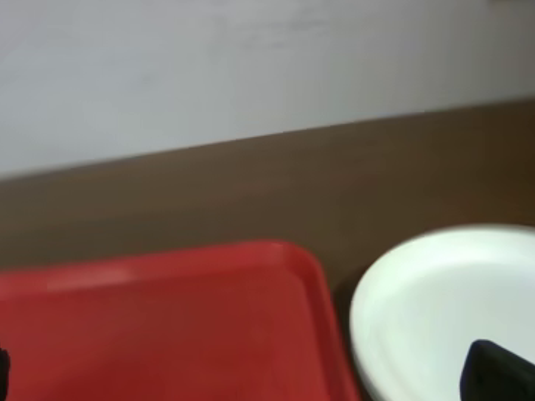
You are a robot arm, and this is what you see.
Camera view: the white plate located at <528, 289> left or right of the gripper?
Right
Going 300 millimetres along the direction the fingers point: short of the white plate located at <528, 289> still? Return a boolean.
False
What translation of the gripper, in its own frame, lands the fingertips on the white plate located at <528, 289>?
199 millimetres to the right; 125 millimetres down; 193 millimetres forward
